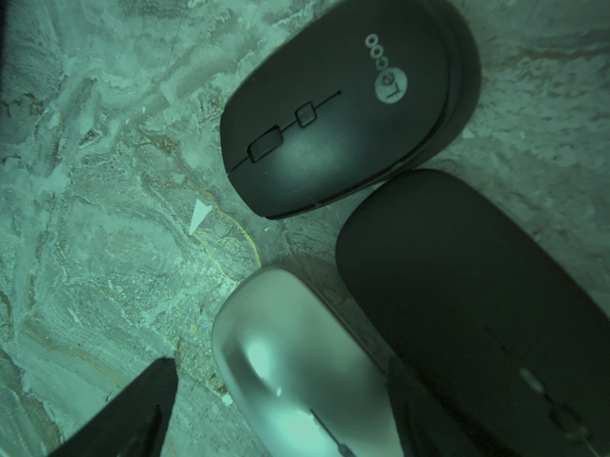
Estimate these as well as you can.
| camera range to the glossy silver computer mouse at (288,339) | 4.2 inches |
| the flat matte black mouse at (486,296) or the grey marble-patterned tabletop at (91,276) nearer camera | the flat matte black mouse |
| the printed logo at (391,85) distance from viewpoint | 3.1 inches |
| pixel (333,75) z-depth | 3.3 inches |
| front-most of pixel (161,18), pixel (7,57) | pixel (161,18) |
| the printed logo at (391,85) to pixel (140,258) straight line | 5.7 inches |
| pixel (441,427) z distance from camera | 2.7 inches |
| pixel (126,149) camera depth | 5.3 inches |
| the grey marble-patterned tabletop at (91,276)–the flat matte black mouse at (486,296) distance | 7.8 inches |
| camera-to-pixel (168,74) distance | 4.9 inches |
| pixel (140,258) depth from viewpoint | 5.5 inches |
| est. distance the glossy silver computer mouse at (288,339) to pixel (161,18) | 6.2 inches |
